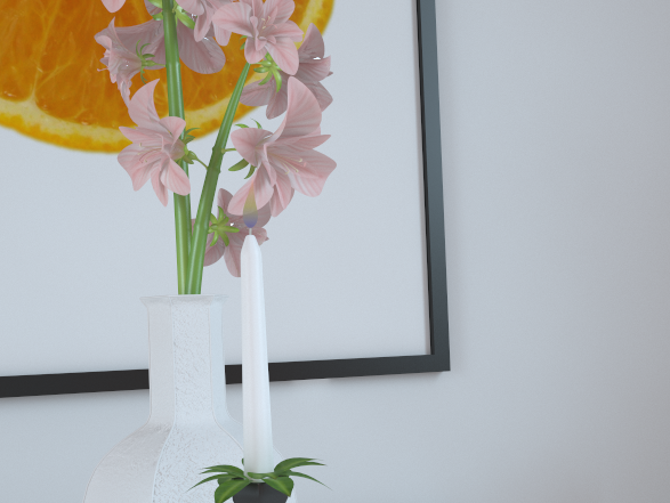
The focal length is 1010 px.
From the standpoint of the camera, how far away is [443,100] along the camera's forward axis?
1.26 meters

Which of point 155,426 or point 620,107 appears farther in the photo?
point 620,107

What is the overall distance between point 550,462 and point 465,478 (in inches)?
5.1

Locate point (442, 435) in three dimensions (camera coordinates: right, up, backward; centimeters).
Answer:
(13, -22, -121)

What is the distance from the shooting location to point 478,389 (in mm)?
1241

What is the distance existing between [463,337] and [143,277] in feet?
1.33

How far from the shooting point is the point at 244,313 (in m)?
0.55

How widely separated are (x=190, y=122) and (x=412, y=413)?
43 centimetres

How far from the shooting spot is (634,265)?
136cm

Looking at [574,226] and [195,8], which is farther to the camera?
[574,226]

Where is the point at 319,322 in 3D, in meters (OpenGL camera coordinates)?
(-0.02, -0.08, -1.15)

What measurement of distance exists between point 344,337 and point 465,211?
23 cm

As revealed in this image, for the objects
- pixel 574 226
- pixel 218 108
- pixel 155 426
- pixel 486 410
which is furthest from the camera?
pixel 574 226

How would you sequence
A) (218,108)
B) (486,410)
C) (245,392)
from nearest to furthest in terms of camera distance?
(245,392), (218,108), (486,410)

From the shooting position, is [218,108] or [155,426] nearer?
[155,426]

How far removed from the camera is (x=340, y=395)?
3.81ft

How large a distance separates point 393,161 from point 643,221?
39 cm

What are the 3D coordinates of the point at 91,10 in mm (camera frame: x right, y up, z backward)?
(-252, 249, -1072)

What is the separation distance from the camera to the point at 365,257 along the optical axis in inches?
46.5

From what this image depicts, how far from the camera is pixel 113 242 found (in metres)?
1.06

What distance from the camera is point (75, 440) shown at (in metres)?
1.03

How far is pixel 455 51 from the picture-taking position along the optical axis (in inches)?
50.0

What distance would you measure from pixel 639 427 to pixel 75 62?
85 cm
